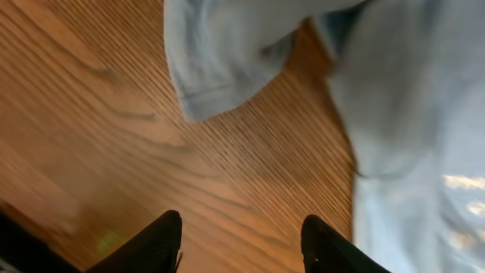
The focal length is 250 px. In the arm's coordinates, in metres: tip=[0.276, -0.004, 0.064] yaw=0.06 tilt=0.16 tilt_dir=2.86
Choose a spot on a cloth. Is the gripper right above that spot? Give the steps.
Cloth: at (406, 83)
Spot straight below the gripper: (258, 146)
Offset right in the image ~ 0.079 m
Offset up in the image ~ 0.044 m
Image right, in the arm's axes = (cos(yaw), sin(yaw)) = (cos(0.06), sin(0.06)) = (0.998, 0.060)
Image up, in the arm's axes = (-sin(yaw), cos(yaw)) = (-0.060, 0.998)
Move = offset right * image right + offset up * image up = 0.079 * (0.998, 0.060) + 0.044 * (-0.060, 0.998) = (0.076, 0.049) m
Target = tip + move = (0.276, -0.004) + (0.076, 0.049) = (0.352, 0.045) m
Length of the move = sqrt(0.076**2 + 0.049**2) = 0.090 m
Lined up (within 0.02 m)? 0.090 >= 0.02, so no
